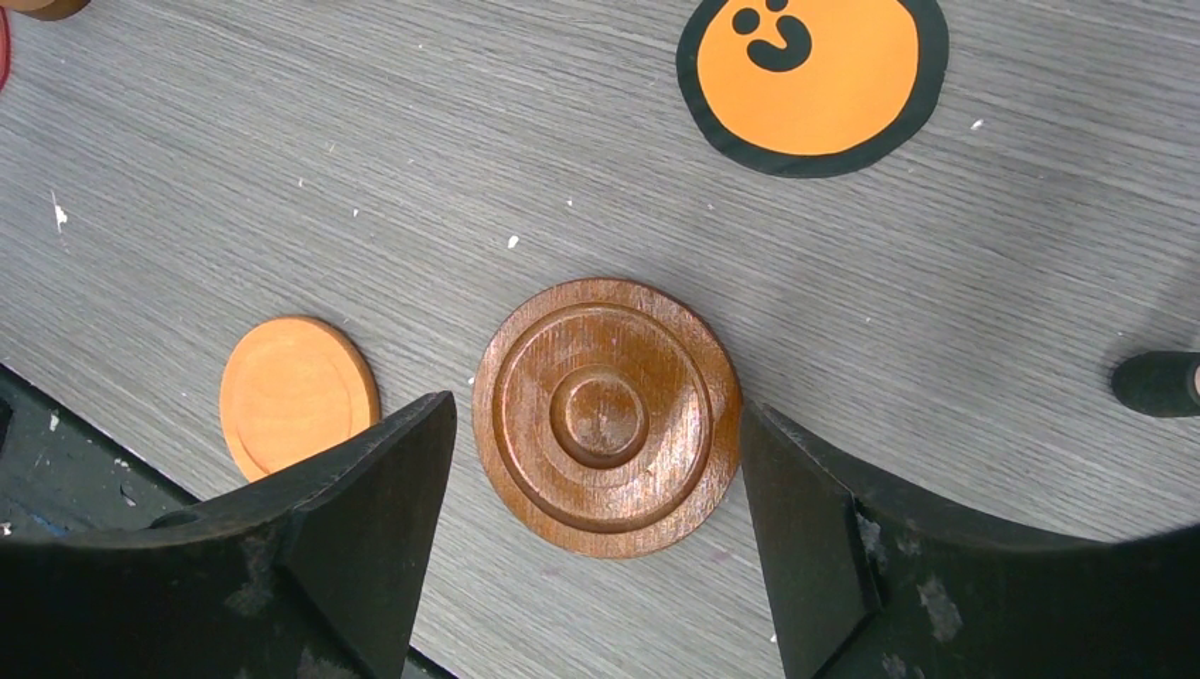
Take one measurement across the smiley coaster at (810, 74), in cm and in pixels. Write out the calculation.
True size ≈ 8.9 cm
Edges: (681, 89), (940, 89)
Size in the image = 940 - 681 = 259 px
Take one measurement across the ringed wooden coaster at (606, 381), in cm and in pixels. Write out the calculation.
True size ≈ 10.7 cm
Edges: (607, 279), (607, 556)
Size in the image = 556 - 279 = 277 px
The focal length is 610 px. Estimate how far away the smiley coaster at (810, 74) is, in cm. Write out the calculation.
Depth = focal length · true size / size in the image = 610 · 8.9 / 259 = 21.0 cm
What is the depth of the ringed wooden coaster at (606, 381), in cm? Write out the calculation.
Depth = focal length · true size / size in the image = 610 · 10.7 / 277 = 23.6 cm
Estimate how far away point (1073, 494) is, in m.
0.199
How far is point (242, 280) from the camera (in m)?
0.300
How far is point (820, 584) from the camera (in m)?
0.093
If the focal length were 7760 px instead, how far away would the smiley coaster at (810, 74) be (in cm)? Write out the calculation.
Depth = focal length · true size / size in the image = 7760 · 8.9 / 259 = 266.7 cm
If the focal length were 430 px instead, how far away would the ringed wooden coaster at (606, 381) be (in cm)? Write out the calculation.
Depth = focal length · true size / size in the image = 430 · 10.7 / 277 = 16.6 cm
